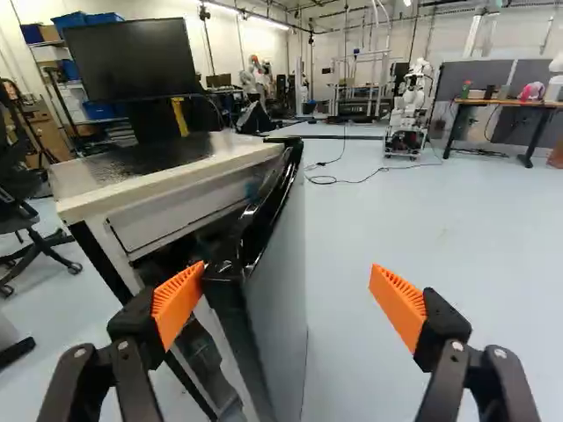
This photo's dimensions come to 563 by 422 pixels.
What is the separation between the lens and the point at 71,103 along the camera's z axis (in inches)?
121.09

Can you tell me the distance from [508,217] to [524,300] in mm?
970

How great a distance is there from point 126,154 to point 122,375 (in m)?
0.579

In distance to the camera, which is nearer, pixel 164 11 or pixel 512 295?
pixel 512 295

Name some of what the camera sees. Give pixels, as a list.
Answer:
- glossy black fridge door [279,308]

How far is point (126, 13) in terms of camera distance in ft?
12.095

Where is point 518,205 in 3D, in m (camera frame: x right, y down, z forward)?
(2.003, -0.156, 1.793)

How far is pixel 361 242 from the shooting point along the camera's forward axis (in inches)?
56.55

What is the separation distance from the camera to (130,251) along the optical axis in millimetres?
396

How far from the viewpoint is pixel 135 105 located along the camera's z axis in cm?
304.3

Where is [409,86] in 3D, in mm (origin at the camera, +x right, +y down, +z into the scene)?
(1338, -1541, 2328)

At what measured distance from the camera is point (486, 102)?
2.537m

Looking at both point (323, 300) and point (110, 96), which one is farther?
point (110, 96)

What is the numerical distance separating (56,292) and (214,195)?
4.074 ft

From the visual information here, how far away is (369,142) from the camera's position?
4.034 m

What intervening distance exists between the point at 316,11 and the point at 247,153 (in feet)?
31.711

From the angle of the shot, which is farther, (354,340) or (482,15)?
(482,15)

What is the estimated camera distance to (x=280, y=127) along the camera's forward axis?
6030 millimetres
